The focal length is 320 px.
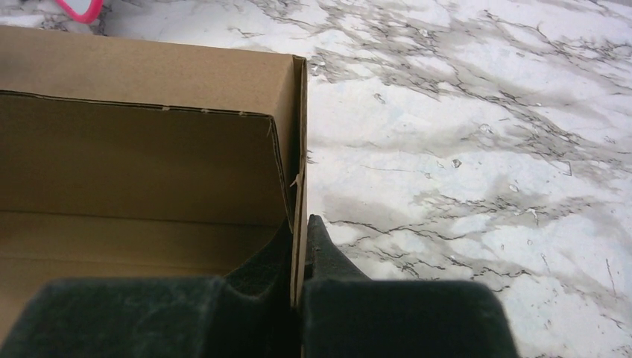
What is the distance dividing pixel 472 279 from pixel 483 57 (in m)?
0.21

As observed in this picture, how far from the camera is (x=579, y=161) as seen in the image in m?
0.24

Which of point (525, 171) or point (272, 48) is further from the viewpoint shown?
point (272, 48)

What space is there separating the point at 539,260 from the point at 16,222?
31.1 centimetres

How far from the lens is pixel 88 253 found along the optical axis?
7.22 inches

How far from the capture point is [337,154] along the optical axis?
231mm

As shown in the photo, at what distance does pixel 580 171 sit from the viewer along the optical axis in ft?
0.76

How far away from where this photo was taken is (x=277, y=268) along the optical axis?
0.09 meters

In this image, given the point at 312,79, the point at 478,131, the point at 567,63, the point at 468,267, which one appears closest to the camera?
the point at 468,267

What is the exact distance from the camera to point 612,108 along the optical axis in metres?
0.27

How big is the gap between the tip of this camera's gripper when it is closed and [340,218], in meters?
0.06

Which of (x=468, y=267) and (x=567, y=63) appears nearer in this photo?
(x=468, y=267)

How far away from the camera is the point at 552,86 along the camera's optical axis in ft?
0.91

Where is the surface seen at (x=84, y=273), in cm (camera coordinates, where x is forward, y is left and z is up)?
(17.9, 13.1, -5.2)

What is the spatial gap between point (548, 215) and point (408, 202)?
0.09 meters

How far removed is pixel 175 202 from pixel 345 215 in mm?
100

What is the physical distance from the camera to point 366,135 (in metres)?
0.24

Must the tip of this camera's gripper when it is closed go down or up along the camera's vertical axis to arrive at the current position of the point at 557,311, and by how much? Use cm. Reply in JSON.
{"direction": "down", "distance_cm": 5.5}

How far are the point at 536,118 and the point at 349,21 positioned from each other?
0.19 meters

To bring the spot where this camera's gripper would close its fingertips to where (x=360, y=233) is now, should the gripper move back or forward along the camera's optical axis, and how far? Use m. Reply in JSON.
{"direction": "forward", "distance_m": 0.052}

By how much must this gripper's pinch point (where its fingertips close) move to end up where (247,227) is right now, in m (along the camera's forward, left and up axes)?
(0.047, 0.038, -0.009)

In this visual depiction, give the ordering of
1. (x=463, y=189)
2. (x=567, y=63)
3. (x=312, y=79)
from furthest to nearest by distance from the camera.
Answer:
(x=567, y=63) > (x=312, y=79) > (x=463, y=189)

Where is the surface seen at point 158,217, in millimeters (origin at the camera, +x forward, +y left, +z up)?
(190, 94, -21)

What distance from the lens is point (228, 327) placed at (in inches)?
1.50

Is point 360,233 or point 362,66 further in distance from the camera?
point 362,66

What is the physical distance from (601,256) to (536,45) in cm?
20.8

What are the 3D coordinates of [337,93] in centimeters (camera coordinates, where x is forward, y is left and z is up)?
(26.2, -1.6, 7.0)
